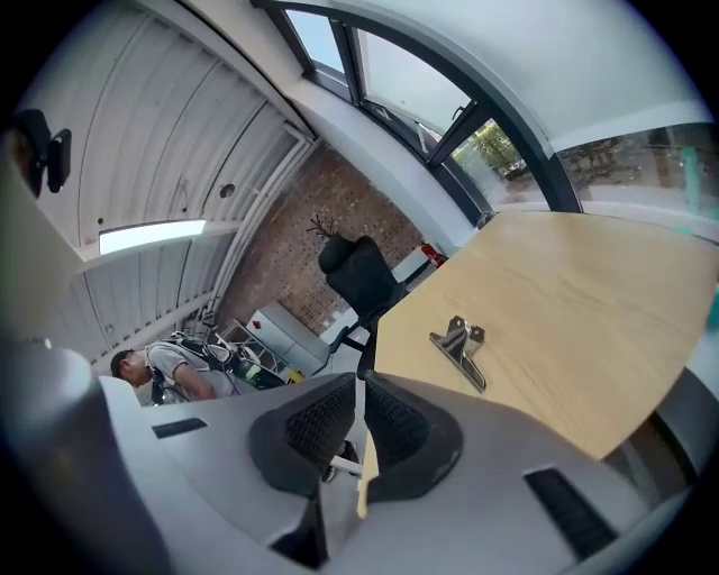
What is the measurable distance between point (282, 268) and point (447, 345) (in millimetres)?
3124

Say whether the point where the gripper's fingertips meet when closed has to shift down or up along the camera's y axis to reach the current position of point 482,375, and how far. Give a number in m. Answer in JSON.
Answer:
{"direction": "down", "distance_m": 0.078}

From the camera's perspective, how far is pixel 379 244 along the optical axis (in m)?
2.662

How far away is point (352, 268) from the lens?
1.208m

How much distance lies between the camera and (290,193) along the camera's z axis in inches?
98.41

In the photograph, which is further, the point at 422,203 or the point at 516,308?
the point at 422,203

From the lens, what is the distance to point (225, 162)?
4.849 feet

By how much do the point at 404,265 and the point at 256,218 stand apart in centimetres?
257.6

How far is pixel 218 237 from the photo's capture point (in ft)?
7.946

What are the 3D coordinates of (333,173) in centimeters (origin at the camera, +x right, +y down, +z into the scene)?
(-42.6, -180.5, 234.7)

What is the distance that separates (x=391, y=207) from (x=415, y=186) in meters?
1.190

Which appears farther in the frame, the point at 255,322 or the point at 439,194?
the point at 255,322

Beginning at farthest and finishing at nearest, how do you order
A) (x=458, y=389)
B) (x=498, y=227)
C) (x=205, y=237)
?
(x=205, y=237)
(x=498, y=227)
(x=458, y=389)

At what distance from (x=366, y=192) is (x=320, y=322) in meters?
2.455

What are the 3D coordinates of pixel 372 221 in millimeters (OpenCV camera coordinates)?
(188, -1047, 2548)

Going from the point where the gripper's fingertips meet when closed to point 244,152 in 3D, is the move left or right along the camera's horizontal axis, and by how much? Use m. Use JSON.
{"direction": "left", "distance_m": 1.500}

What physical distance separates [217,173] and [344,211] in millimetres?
1864

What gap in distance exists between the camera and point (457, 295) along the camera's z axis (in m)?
0.400

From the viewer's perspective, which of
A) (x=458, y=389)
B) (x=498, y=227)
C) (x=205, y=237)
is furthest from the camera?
(x=205, y=237)

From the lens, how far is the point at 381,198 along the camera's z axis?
7.896 ft

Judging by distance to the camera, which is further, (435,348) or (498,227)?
(498,227)

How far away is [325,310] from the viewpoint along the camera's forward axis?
3.138 metres

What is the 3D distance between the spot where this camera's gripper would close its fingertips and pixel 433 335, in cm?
30.4

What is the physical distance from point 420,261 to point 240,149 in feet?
9.991

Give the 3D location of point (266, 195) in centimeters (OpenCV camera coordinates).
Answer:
(-141.8, -141.0, 220.6)

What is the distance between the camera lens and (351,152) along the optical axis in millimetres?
1670

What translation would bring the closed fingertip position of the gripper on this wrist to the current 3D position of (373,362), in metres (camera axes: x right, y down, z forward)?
(0.089, 0.408, 0.909)
